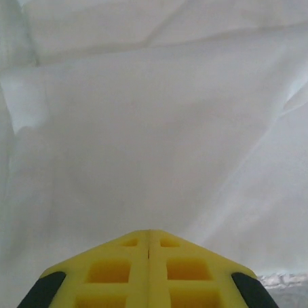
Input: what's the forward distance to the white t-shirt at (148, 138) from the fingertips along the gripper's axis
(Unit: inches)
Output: 3.0 in.
